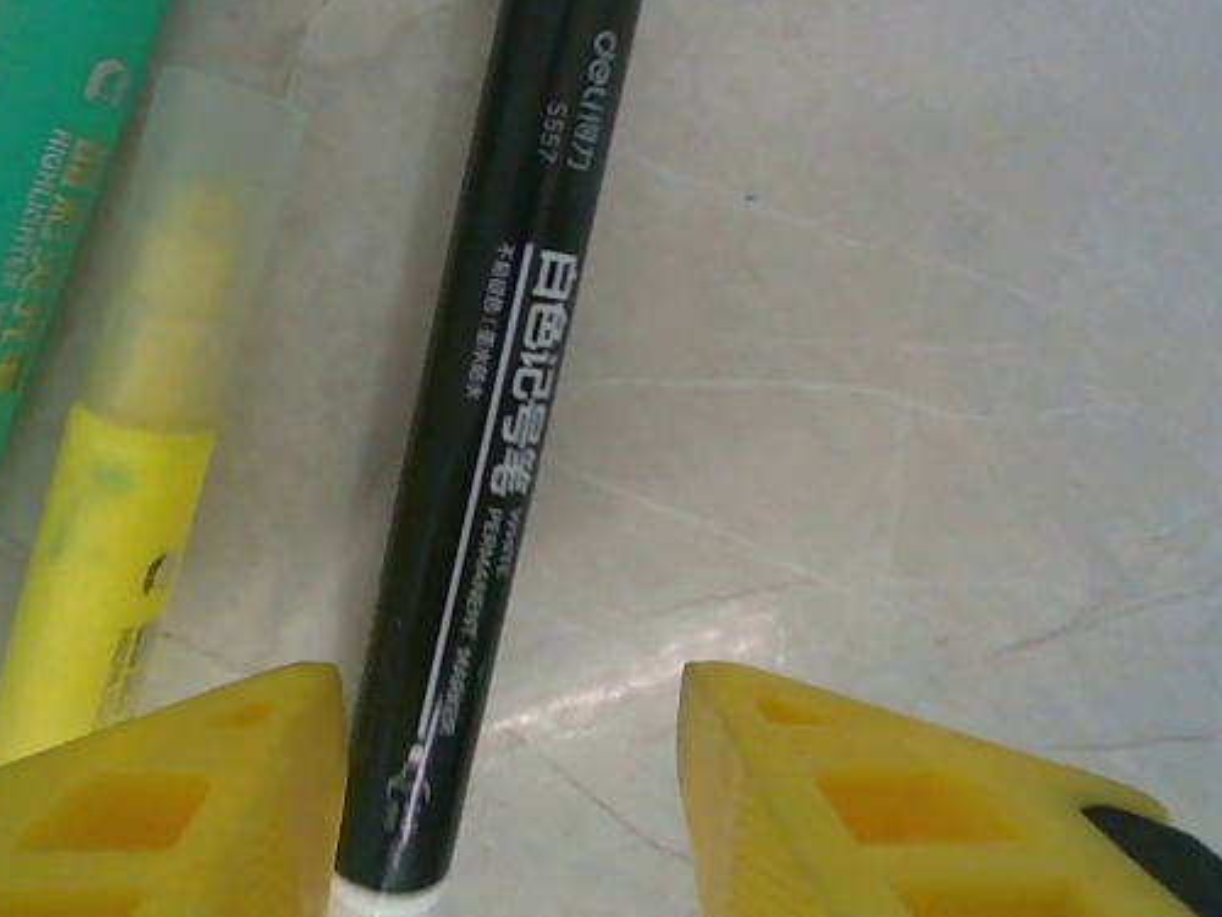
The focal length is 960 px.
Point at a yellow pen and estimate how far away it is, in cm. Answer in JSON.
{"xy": [216, 152], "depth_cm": 10.5}
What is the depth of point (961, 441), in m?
0.128
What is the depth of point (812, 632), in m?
0.129
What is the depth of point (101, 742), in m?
0.073
